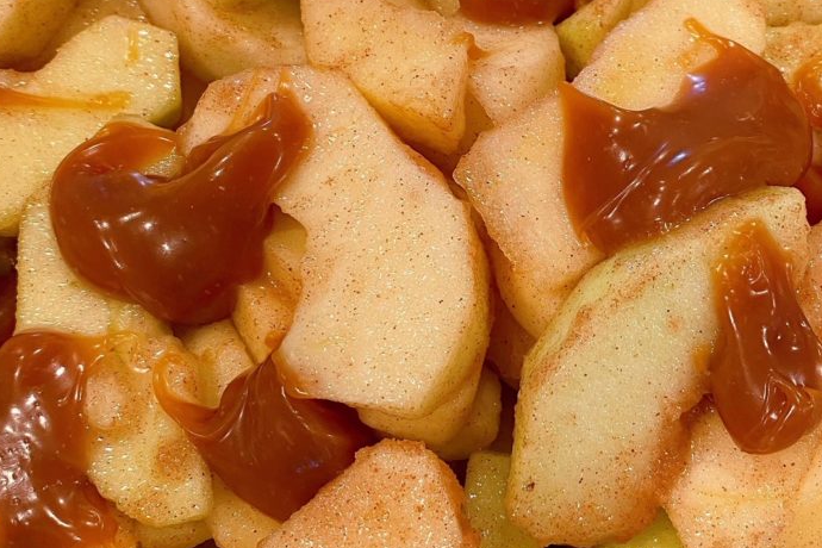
So is the apple chunk at <626, 377> further from the camera than 40 cm, would you say? (Y/N)
N
Judging from the image, how far is the point at <433, 273> from the apple chunk at <626, 377>? Use cm. Leave out the unit.
3
Could you check if the caramel sauce at <178, 212> is closer to the camera than 50 cm? (Y/N)
Y
how far away is the point at <653, 310> from the caramel sauce at <178, 212>
Use cm. Leave out the unit.
8
How much is the distance from the point at <360, 505> to the point at <405, 236>? Use cm. Leave out the unit.
4
Could you estimate how far the point at <360, 505> is from the camera? Use cm. Leave out the unit.
29
